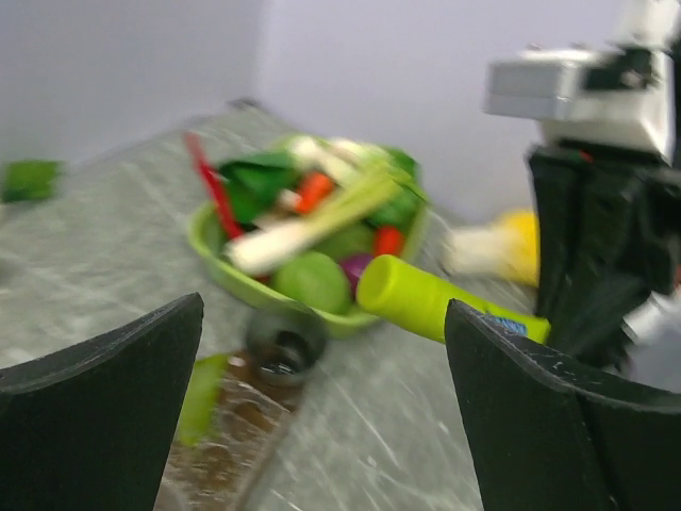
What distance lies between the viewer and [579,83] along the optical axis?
0.543 feet

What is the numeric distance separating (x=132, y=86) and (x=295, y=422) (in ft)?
1.919

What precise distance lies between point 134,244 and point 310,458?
0.376m

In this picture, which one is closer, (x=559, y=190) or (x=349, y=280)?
(x=559, y=190)

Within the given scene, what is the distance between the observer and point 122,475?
0.096 meters

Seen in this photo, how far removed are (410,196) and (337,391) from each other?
32.3cm

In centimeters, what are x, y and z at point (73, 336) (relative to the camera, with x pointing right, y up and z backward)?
(-30.8, -9.1, -47.8)

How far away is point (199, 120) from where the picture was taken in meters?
0.827

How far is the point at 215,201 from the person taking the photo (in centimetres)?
55.6

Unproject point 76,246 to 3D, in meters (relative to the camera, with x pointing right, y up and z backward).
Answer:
(-0.357, 0.016, -0.560)

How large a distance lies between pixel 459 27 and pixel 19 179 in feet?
2.277

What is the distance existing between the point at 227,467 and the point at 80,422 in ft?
0.953

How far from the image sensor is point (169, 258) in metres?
0.587

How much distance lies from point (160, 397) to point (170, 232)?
1.792 feet

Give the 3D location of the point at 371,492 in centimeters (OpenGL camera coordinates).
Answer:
(3.5, -25.2, -44.6)

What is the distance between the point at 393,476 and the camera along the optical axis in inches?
18.25

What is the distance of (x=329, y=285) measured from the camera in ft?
1.655

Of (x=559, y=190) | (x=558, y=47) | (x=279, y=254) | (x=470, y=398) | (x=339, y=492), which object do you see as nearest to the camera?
(x=470, y=398)

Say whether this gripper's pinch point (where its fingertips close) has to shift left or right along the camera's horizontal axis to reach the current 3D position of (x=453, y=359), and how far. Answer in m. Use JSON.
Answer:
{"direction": "right", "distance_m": 0.043}

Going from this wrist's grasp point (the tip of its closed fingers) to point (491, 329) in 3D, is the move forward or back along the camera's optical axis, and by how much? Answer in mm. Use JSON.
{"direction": "back", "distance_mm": 38}

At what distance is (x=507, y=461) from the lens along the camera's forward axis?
9.2 centimetres

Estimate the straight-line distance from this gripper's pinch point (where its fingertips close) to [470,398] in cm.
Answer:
5.8

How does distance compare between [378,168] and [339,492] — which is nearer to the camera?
[339,492]

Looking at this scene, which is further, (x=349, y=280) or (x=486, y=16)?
(x=486, y=16)

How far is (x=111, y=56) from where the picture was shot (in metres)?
0.615

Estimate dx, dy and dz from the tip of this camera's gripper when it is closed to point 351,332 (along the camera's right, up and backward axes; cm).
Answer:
(2.3, -8.3, -41.6)

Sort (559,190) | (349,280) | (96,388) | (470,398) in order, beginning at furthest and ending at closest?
(349,280), (559,190), (470,398), (96,388)
